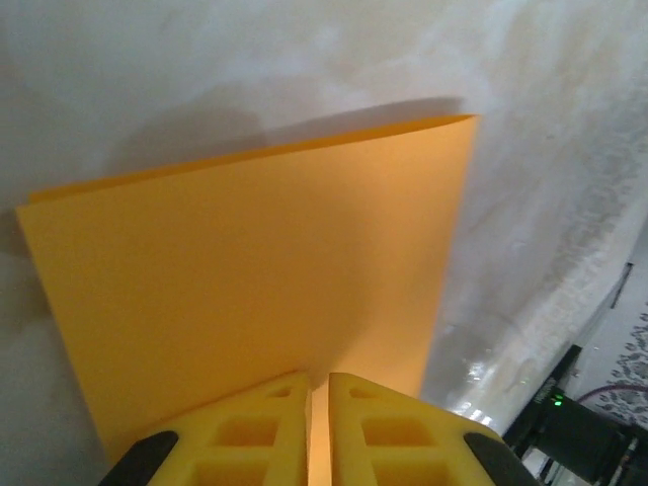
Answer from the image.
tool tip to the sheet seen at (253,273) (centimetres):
4.0
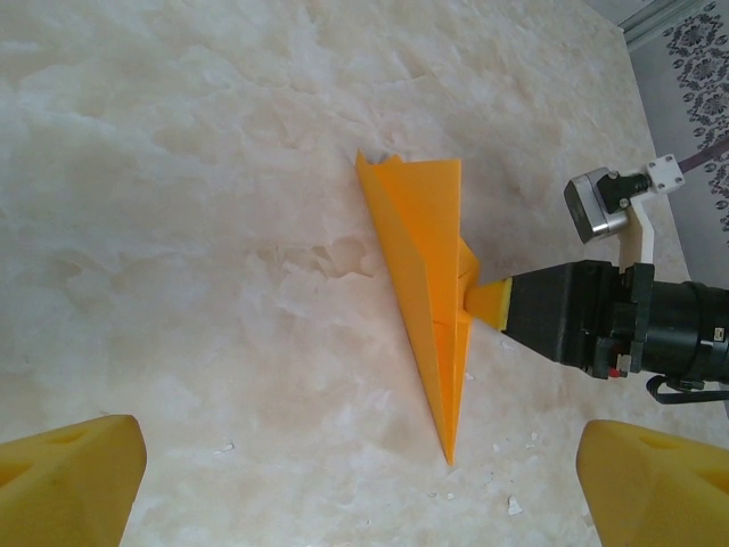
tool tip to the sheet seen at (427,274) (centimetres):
18.3
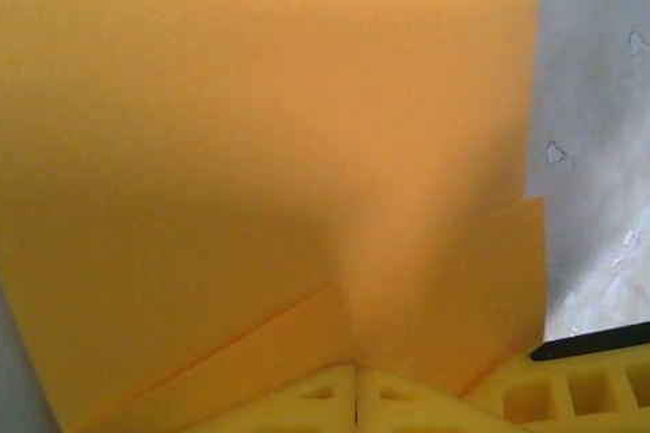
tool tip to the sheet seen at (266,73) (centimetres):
5.8
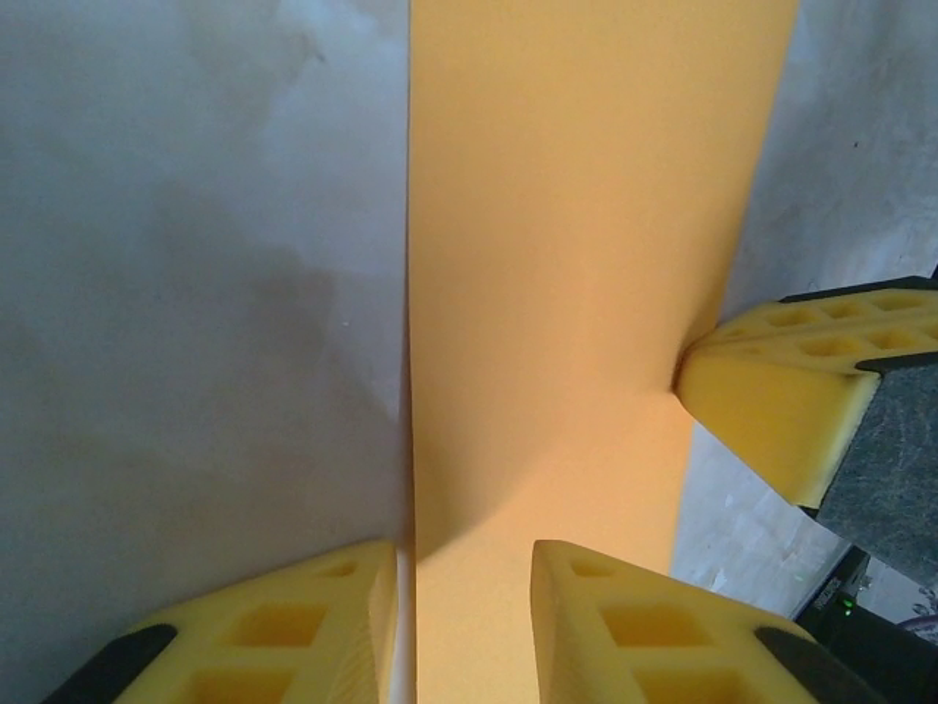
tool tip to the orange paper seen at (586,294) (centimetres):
5.3
